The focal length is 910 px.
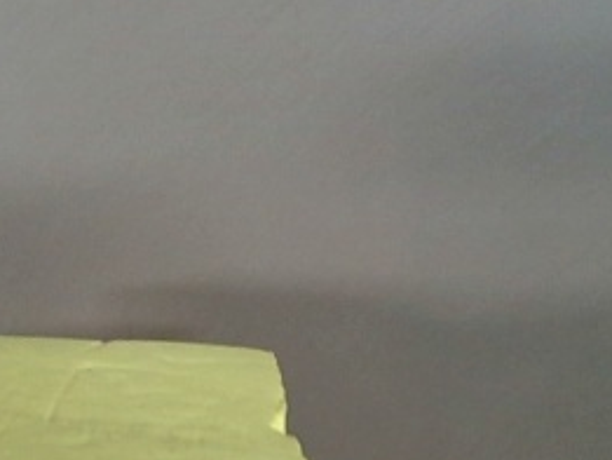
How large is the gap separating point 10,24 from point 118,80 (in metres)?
0.028

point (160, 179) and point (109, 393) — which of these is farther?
point (160, 179)

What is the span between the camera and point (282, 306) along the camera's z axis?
0.219 m

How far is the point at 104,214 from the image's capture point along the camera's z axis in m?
0.210

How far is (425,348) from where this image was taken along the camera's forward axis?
22.5 cm

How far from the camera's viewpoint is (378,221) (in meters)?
0.217

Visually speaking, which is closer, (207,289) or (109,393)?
(109,393)

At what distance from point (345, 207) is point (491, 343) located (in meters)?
0.048

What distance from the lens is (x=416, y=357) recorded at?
0.225 meters

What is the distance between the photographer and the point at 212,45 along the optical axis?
204mm

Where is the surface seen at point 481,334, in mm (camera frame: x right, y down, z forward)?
(41, 24, 226)

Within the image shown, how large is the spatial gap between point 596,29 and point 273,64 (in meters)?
0.072

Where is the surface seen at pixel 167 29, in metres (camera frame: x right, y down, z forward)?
(-0.031, -0.046, 0.202)

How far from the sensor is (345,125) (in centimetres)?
21.1

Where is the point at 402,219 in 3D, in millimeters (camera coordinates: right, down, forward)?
(21, -3, 217)

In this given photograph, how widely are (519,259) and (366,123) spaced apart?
0.048m

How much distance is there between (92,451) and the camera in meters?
0.116

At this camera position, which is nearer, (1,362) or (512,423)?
(1,362)

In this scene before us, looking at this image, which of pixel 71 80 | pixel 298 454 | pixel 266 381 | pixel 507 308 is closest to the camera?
pixel 298 454

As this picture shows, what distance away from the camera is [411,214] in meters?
0.218

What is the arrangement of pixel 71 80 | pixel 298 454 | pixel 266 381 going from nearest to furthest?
pixel 298 454 < pixel 266 381 < pixel 71 80

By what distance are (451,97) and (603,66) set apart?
34 millimetres
